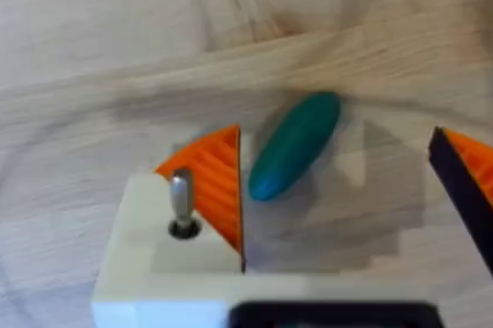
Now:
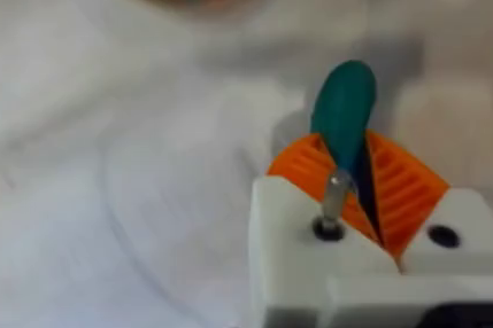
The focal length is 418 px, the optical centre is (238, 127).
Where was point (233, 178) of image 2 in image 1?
[184, 25]
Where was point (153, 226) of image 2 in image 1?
[74, 60]
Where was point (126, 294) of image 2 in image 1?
[20, 135]
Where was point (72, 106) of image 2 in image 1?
out of view
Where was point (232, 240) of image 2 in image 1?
[165, 96]
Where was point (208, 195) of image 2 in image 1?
[150, 38]
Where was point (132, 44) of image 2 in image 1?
out of view
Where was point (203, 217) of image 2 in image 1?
[138, 62]
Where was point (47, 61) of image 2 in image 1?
out of view
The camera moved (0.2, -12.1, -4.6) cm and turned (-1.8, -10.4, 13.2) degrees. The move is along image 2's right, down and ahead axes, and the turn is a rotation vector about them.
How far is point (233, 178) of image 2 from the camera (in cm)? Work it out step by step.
Match in image 1: (184, 25)
Lens distortion: small
With the camera's turn undone = (184, 25) rotated by (1.8, 10.4, -13.2) degrees = (236, 19)
Shift in y = 19 - 178 = -159 px
Pixels from centre = 19 - 127 = -108 px
Depth = (focal length * move down - pixels from centre * move ahead) / shift = (418 * (-12.1) - (-108) * (-4.6)) / (-159) = (-5057.8 - 496.8) / (-159) = -5554.6 / (-159) = 34.9 cm
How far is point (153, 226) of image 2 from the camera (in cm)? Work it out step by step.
Match in image 1: (74, 60)
Lens distortion: small
With the camera's turn undone = (74, 60) rotated by (1.8, 10.4, -13.2) degrees = (144, 79)
Shift in y = 79 - 226 = -147 px
Pixels from centre = 79 - 127 = -48 px
Depth = (focal length * move down - pixels from centre * move ahead) / shift = (418 * (-12.1) - (-48) * (-4.6)) / (-147) = (-5057.8 - 220.8) / (-147) = -5278.6 / (-147) = 35.9 cm
